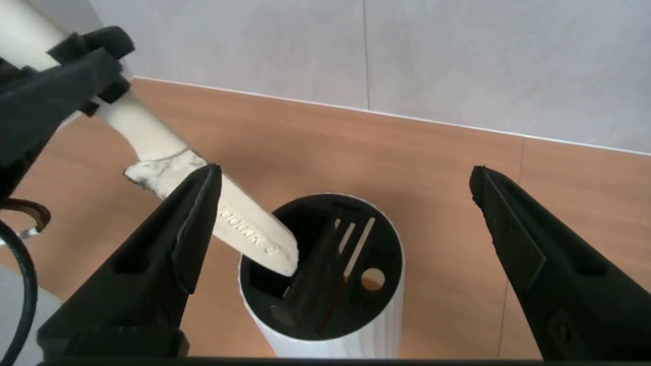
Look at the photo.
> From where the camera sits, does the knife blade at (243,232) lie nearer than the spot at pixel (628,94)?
yes
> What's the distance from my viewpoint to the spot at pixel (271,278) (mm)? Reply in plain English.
The spot at pixel (271,278) appears at a camera distance of 299 mm.
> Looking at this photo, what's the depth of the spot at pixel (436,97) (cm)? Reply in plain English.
In camera coordinates, the spot at pixel (436,97) has a depth of 61.9 cm.
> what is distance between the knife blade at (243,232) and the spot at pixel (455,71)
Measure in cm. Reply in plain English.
The knife blade at (243,232) and the spot at pixel (455,71) sit about 47.5 cm from each other.
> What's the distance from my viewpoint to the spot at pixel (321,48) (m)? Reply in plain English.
From where the picture was taken, the spot at pixel (321,48) is about 0.647 m away.
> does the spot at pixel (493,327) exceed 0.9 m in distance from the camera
no
